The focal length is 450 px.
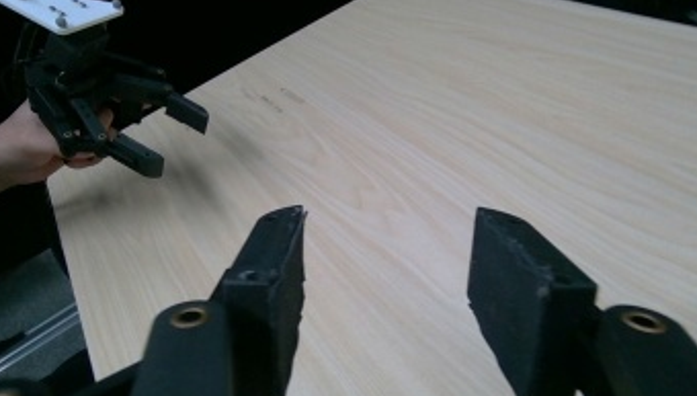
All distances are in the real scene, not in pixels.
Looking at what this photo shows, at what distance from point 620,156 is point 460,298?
0.172 m

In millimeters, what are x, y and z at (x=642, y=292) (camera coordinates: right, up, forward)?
(176, -57, 266)

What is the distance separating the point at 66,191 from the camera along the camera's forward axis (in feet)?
1.655

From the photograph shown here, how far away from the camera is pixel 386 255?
33.2 centimetres

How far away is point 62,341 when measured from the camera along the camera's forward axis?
125.4 cm

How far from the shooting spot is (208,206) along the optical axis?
423mm

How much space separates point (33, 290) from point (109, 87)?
1350 millimetres

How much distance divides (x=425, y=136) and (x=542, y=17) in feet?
0.734

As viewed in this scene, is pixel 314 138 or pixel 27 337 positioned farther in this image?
pixel 27 337

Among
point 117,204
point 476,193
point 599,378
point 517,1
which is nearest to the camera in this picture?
point 599,378

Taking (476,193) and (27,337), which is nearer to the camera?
(476,193)

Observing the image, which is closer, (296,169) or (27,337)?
(296,169)

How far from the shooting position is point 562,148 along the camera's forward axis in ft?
1.181

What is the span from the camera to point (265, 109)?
516mm

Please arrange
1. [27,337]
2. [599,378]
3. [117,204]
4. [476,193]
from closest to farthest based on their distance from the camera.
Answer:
[599,378] < [476,193] < [117,204] < [27,337]

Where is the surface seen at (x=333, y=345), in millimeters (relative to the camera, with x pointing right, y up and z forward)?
(-10, -98, 293)

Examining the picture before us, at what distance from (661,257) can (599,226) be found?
0.039 m

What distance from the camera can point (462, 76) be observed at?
0.462 meters

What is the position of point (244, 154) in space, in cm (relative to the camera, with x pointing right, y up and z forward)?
(-10.8, 4.5, 46.6)

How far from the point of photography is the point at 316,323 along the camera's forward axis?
307mm

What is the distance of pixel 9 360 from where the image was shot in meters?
1.251

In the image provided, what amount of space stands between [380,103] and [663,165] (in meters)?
0.253

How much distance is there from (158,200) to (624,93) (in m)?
0.446
